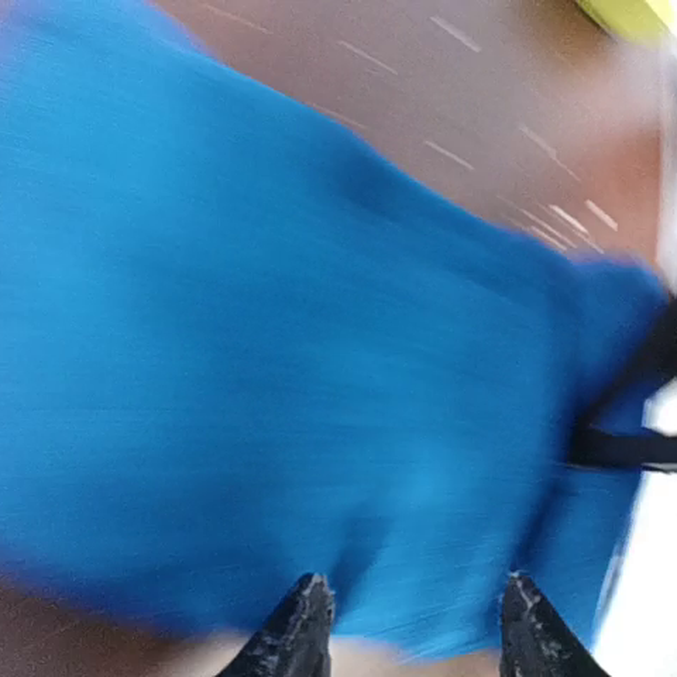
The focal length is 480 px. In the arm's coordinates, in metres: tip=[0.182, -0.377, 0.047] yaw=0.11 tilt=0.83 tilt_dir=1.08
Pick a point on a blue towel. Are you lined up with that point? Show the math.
Blue towel: at (246, 366)
Spot straight below the gripper: (358, 572)
Error right in the picture ≈ -0.031 m
Error up in the picture ≈ 0.053 m
Picture right, in the arm's axes = (cos(yaw), sin(yaw)) = (cos(0.11), sin(0.11)) = (0.994, 0.110)
Picture up, in the arm's axes = (-sin(yaw), cos(yaw)) = (-0.110, 0.994)
Move = error right × picture right + error up × picture up = -0.031 × (0.994, 0.110) + 0.053 × (-0.110, 0.994) = (-0.037, 0.049) m
New position = tip + move = (0.182, -0.377) + (-0.037, 0.049) = (0.145, -0.328) m
Length of the move = √((-0.037)² + 0.049²) = 0.061 m
Lined up (within 0.02 m)? 0.061 ≥ 0.02, so no
